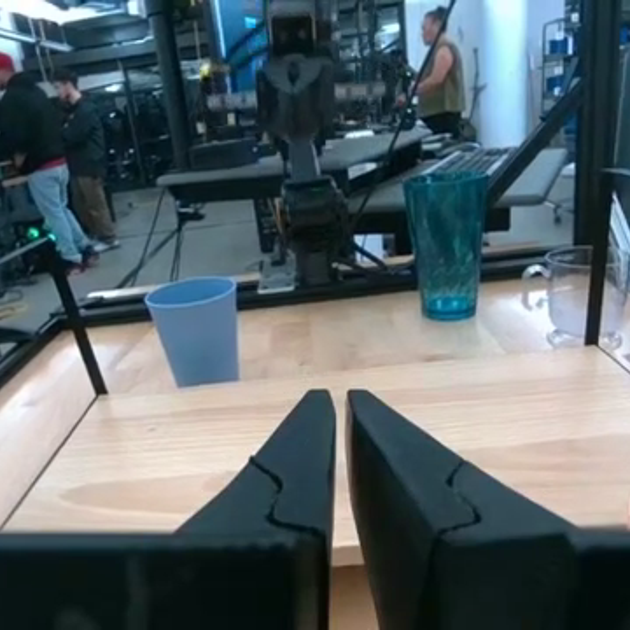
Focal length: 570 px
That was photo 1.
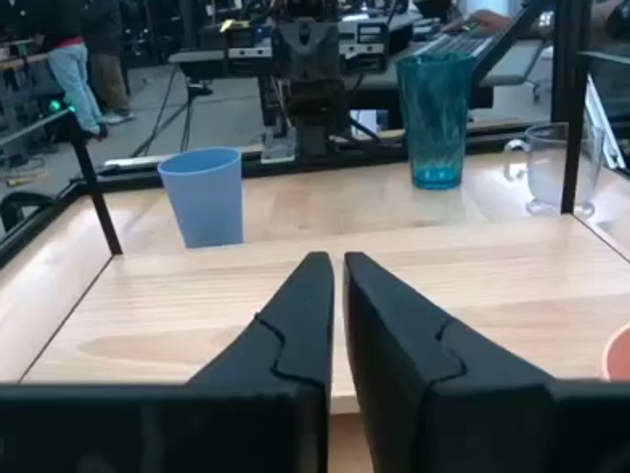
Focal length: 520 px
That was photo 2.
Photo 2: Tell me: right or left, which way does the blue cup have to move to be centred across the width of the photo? Right
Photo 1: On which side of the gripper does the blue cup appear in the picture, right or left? Left
